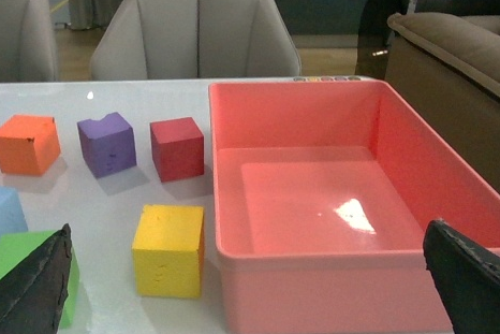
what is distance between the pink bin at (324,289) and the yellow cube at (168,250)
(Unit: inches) 5.2 inches
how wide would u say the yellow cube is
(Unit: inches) 2.5 inches
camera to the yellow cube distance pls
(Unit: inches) 14.7 inches
